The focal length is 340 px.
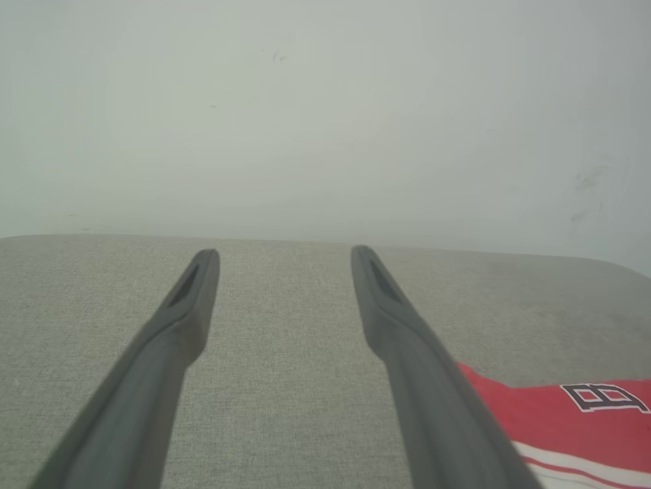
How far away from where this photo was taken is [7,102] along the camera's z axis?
501 millimetres

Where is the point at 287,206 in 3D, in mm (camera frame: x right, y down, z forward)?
(-77, -79, 676)

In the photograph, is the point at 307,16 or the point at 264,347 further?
the point at 307,16

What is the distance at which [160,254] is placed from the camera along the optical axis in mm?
414

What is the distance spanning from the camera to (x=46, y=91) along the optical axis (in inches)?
19.90

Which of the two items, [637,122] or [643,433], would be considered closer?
[643,433]

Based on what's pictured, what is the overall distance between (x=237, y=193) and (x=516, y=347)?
1.681ft

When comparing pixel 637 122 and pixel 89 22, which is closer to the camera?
pixel 89 22

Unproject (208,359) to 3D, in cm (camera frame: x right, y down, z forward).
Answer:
(-9.7, 9.5, 27.4)

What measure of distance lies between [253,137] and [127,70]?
0.232m

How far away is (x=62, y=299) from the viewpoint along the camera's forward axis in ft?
1.010

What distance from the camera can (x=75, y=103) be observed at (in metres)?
0.522

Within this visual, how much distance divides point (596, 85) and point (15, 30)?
1062mm

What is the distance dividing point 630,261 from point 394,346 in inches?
47.08

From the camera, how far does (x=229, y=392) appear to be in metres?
0.251

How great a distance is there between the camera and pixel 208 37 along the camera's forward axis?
0.516 meters

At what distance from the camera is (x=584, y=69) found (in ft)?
2.185

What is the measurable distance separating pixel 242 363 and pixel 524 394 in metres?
0.241

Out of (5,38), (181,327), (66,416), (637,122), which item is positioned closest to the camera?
(181,327)

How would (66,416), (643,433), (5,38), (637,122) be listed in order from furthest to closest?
(637,122) > (5,38) > (643,433) > (66,416)

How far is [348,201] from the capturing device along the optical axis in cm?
69.5

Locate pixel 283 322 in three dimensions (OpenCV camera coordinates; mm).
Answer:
(-42, 76, 330)

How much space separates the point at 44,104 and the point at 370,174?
1.958 feet
